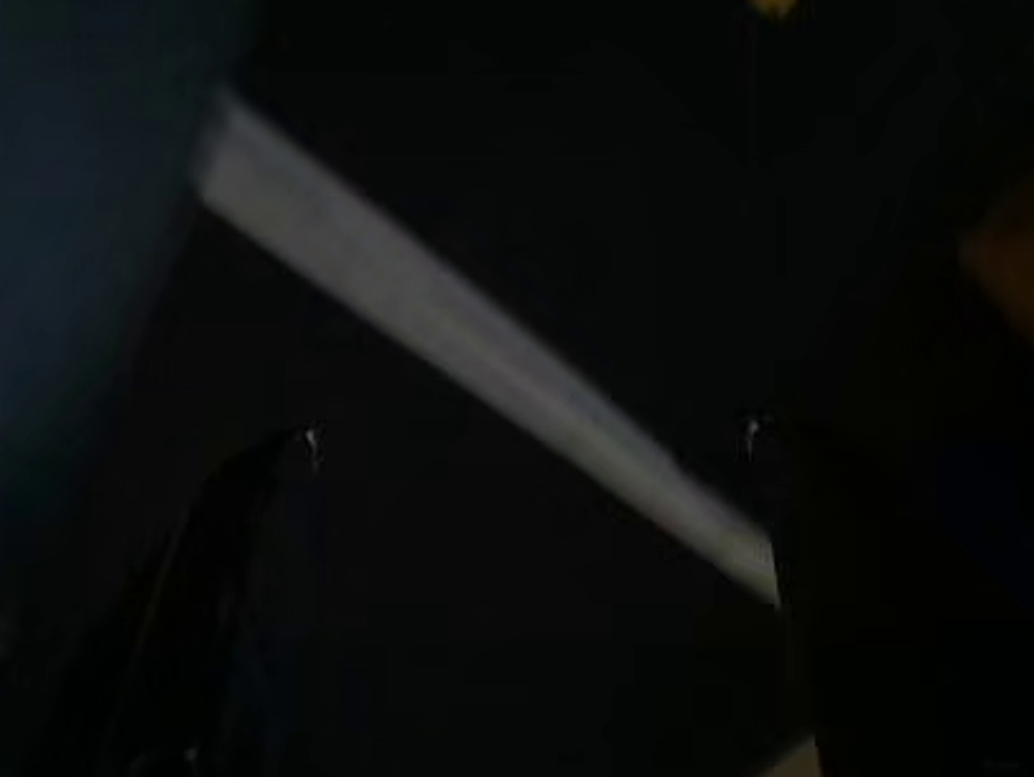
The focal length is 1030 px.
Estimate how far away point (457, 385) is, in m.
0.60
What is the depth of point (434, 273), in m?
0.57
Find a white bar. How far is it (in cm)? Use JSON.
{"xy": [449, 335], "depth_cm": 59.0}
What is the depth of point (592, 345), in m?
0.61
